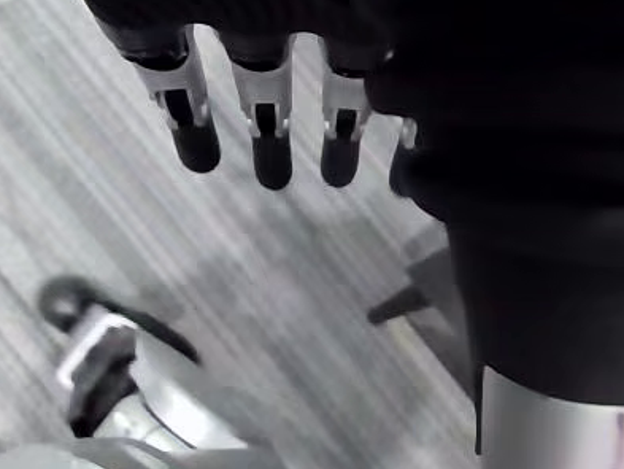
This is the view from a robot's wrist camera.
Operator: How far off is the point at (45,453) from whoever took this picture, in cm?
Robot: It's about 21.3 cm away.
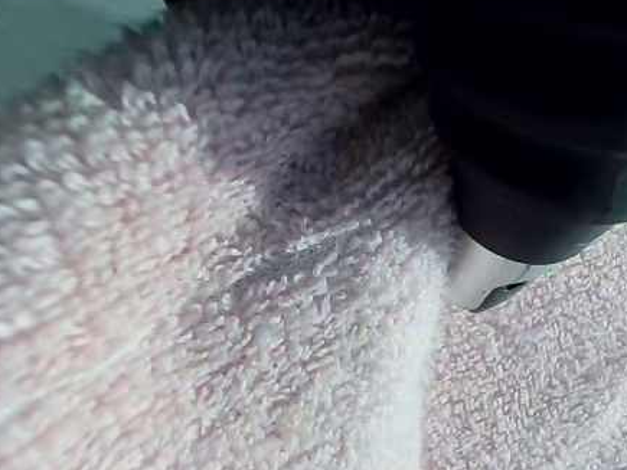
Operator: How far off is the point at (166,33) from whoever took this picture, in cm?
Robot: It's about 7.0 cm away.
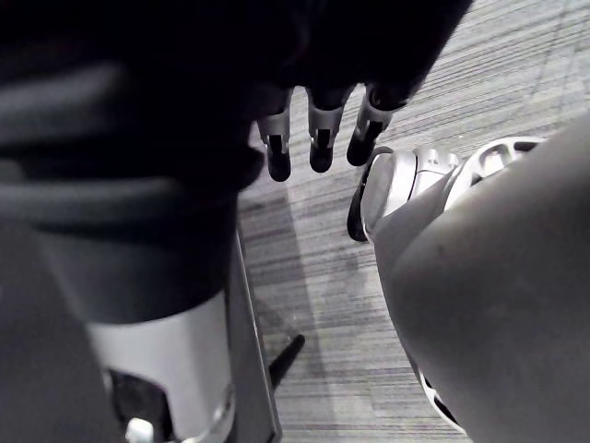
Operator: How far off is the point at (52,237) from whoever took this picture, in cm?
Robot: It's about 5.4 cm away.
